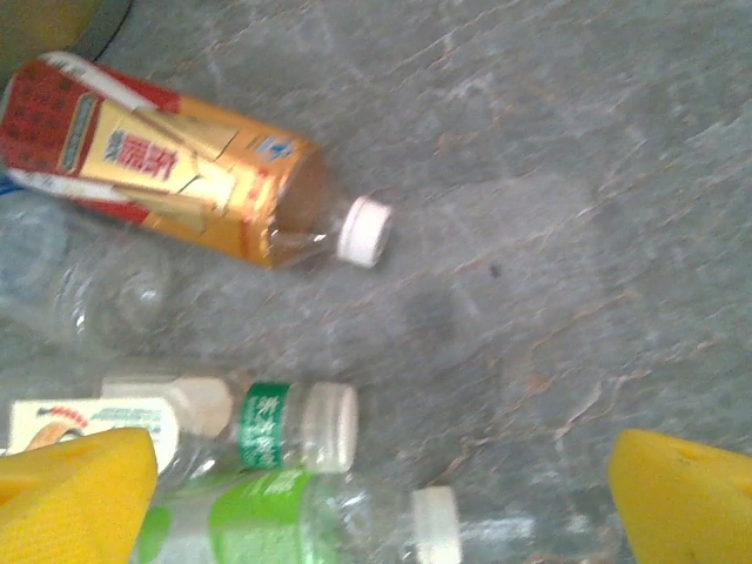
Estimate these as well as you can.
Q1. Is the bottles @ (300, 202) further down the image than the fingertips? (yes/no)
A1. No

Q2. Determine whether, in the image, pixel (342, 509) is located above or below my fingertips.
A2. Below

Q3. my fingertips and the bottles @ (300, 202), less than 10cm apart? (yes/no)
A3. No

